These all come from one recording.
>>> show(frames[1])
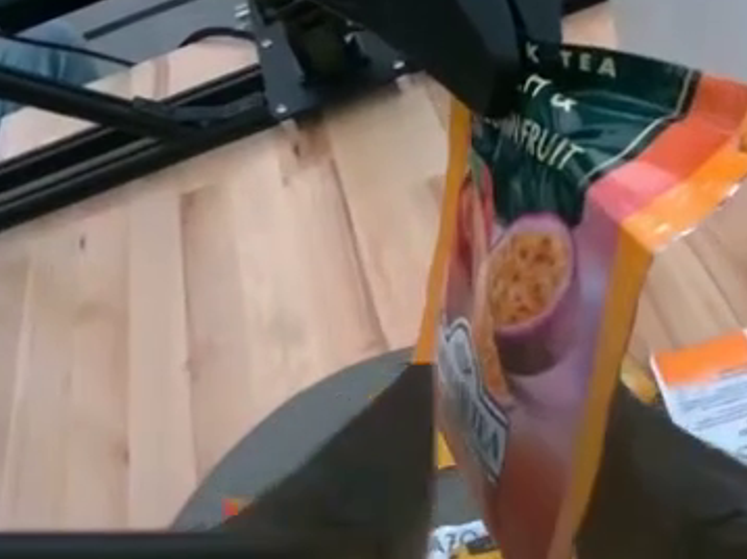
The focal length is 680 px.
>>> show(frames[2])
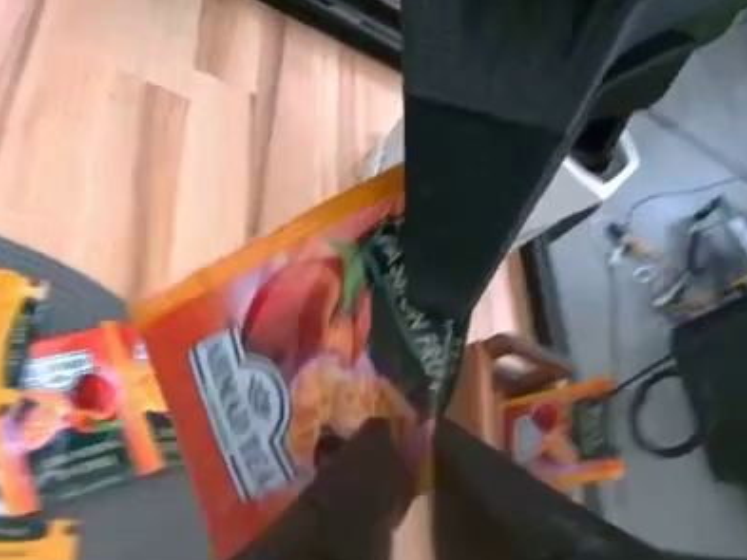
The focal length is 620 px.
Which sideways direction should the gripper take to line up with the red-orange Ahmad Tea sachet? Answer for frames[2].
left
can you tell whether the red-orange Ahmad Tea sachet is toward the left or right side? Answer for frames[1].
right
